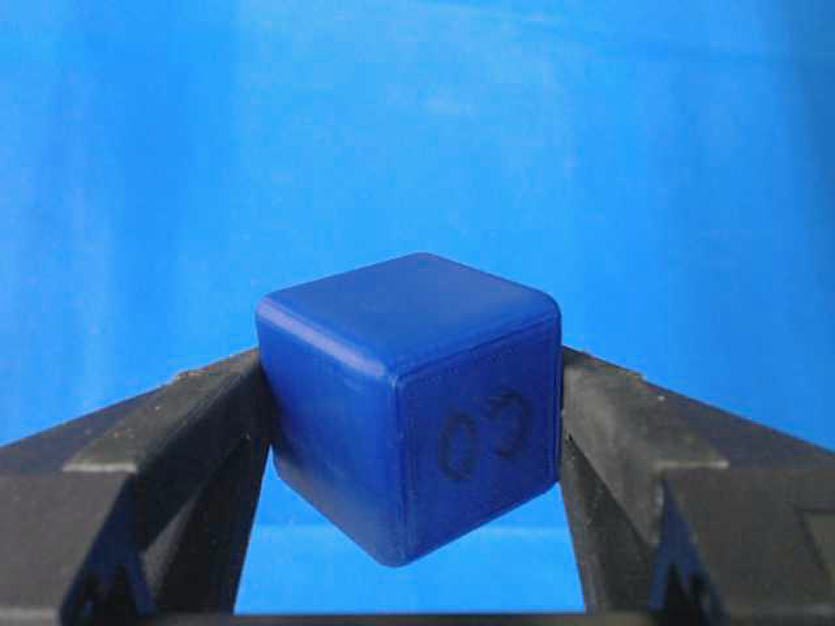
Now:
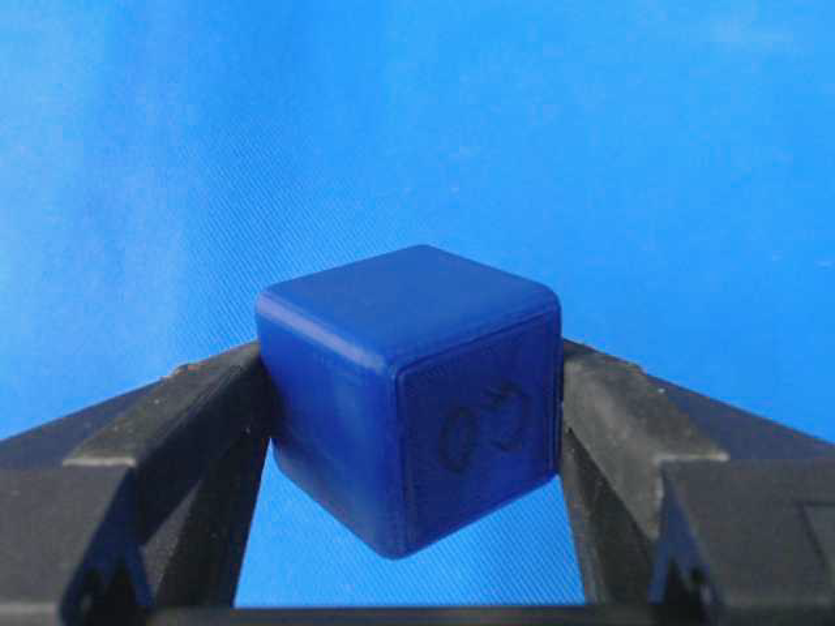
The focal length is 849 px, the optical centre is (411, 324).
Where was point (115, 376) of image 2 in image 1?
[57, 262]
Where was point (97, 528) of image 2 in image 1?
on the gripper
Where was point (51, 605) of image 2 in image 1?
on the gripper
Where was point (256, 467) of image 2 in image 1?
on the gripper
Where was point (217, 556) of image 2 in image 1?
on the gripper
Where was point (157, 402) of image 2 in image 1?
on the gripper
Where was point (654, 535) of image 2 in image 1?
on the gripper
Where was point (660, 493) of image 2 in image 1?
on the gripper
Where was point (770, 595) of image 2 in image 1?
on the gripper
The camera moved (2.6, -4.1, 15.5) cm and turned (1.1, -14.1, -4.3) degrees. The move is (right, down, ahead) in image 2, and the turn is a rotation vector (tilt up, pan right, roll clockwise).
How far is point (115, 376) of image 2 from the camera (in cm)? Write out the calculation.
Same point in image 1: (57, 262)
Lens distortion: small
Corrected for the turn = (57, 262) rotated by (-1.1, 14.1, 4.3) degrees = (288, 265)
Parallax in x = 288 - 115 = 173 px
Pixels from centre = 288 - 411 = -123 px
Depth = (focal length * move right - pixels from centre * move ahead) / parallax = (849 * 2.6 - (-123) * 15.5) / 173 = (2207.4 - (-1906.5)) / 173 = 4113.9 / 173 = 23.8 cm
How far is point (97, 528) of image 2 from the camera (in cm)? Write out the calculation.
Same point in image 1: it moves with the camera, so can't triangulate
Depth by eye ~ 8.2 cm
